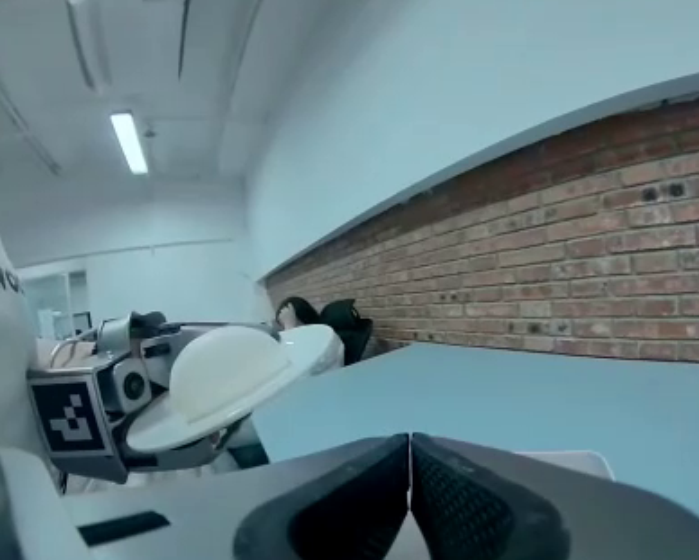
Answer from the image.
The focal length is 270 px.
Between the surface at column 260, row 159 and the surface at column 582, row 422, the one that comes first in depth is the surface at column 582, row 422.
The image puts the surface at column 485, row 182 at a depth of 859 mm.
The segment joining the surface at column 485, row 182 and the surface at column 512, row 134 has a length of 247 mm.
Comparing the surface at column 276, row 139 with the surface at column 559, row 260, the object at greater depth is the surface at column 276, row 139.
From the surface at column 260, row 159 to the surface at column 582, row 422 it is 3724 mm.
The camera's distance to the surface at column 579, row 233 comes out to 591 mm.
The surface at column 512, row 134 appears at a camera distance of 623 mm.
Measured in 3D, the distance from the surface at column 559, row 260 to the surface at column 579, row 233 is 101 mm.
